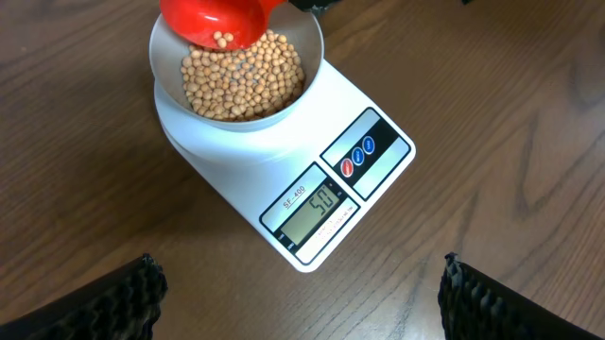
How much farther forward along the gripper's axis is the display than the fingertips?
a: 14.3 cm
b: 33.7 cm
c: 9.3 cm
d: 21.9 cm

a: 14.3 cm

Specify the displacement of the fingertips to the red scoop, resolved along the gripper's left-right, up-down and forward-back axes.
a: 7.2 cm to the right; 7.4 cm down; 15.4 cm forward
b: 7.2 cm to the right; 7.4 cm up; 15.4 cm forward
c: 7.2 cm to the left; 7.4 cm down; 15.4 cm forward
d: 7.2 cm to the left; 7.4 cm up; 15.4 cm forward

d: 7.2 cm to the left; 7.4 cm up; 15.4 cm forward

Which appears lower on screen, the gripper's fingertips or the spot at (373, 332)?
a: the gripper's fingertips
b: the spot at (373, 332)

b: the spot at (373, 332)

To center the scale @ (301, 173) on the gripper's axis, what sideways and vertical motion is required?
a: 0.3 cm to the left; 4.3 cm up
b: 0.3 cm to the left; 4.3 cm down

b: 0.3 cm to the left; 4.3 cm down

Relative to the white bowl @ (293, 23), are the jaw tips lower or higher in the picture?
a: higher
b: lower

b: lower

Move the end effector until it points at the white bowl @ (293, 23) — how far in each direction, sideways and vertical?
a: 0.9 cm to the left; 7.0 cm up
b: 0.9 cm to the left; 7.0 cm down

a: 0.9 cm to the left; 7.0 cm up

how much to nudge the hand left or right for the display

0.9 cm to the right.

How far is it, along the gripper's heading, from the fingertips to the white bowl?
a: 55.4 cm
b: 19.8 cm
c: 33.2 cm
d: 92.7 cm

b: 19.8 cm

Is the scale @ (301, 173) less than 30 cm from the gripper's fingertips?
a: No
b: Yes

b: Yes

